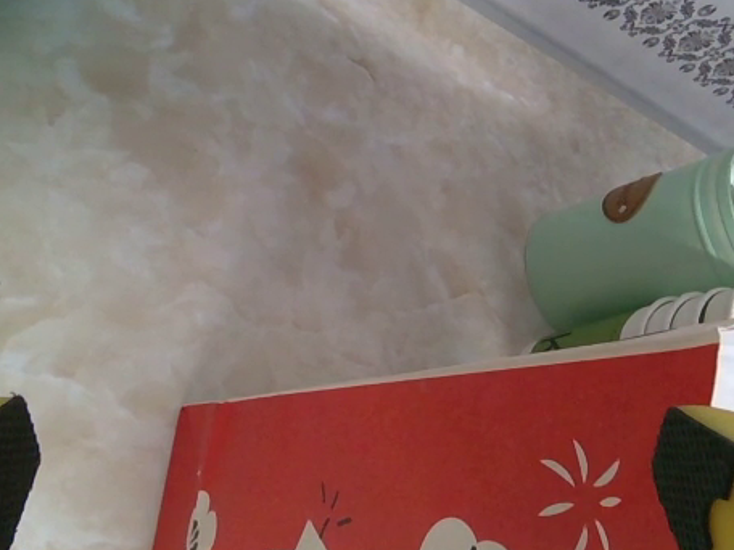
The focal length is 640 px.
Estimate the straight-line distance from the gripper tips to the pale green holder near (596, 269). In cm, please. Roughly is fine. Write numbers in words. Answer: Thirty-eight centimetres.
